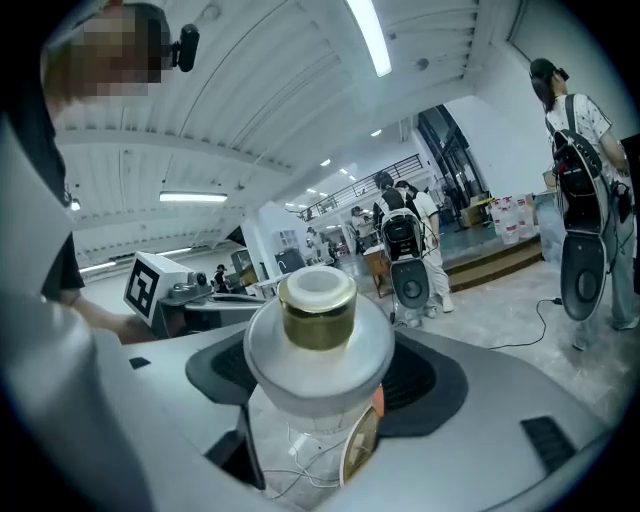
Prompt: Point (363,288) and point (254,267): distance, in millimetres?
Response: 3378

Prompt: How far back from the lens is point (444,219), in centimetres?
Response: 492.4

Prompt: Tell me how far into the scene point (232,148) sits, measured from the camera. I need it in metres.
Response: 1.826

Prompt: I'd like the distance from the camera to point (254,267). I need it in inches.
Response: 178.2

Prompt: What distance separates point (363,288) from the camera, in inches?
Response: 109.9

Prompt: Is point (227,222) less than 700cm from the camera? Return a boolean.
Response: True

